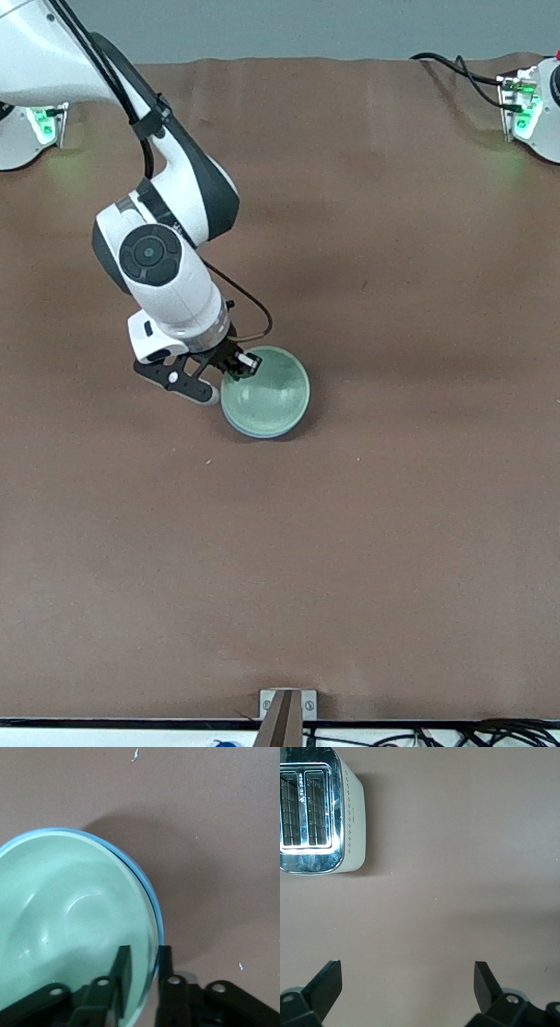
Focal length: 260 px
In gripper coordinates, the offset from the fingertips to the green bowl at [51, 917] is 7 centimeters to the left, 1 centimeter up and 4 centimeters forward.
